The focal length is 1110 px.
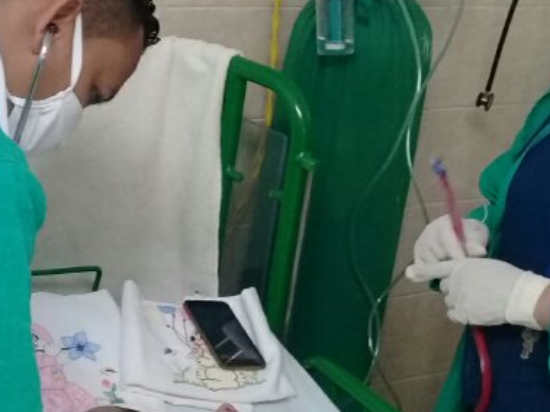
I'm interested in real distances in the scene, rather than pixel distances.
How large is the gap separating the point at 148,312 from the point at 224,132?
0.41 m

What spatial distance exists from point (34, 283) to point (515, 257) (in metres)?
0.99

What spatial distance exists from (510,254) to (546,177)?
0.17 m

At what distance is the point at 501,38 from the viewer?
9.93ft

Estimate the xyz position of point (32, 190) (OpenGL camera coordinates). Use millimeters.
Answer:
(-242, 15, -1107)

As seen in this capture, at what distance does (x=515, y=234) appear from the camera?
2080 millimetres

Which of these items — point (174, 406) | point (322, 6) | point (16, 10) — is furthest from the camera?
point (322, 6)

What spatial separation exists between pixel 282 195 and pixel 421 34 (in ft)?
2.08

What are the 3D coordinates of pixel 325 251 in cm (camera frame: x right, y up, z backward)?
(12, -11, -265)

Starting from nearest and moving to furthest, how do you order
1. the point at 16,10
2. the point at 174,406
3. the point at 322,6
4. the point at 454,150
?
the point at 16,10 < the point at 174,406 < the point at 322,6 < the point at 454,150

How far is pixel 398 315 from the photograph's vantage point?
3.23 metres

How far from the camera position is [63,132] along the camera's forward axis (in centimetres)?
143

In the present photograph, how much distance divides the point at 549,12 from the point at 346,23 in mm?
890

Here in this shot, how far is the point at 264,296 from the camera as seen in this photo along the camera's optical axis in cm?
246

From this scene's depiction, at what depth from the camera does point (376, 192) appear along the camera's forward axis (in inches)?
104

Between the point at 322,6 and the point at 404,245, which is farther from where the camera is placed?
the point at 404,245

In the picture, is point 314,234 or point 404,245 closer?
point 314,234

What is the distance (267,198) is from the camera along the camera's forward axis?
2465 mm

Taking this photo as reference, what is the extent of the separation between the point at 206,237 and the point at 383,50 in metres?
0.62

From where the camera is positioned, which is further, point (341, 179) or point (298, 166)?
point (341, 179)

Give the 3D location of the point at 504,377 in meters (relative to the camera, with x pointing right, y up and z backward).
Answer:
(0.42, -0.31, -2.02)

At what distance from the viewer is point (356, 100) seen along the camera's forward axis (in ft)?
8.35

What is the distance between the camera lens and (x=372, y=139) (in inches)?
102
